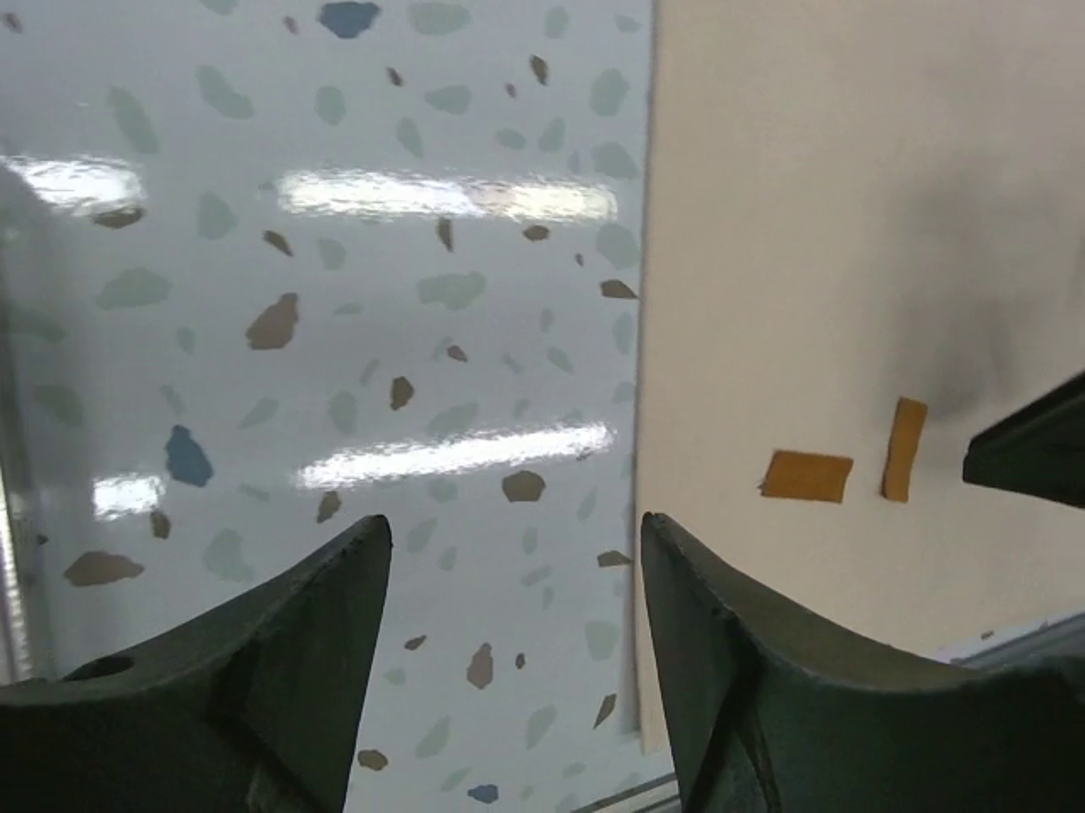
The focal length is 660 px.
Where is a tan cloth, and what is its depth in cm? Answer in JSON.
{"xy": [868, 187], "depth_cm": 31.8}
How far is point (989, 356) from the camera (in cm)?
38.1
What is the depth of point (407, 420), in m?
0.246
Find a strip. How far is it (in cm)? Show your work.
Location: (909, 419)
Edges: (892, 501), (914, 400)
Apparent span = sqrt((914 - 892)^2 + (501 - 400)^2) = 103 px
Actual span: about 5.7 cm
Depth = focal length * actual span / apparent span = 660 * 5.7 / 103 = 36.5 cm
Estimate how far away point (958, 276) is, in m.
0.356
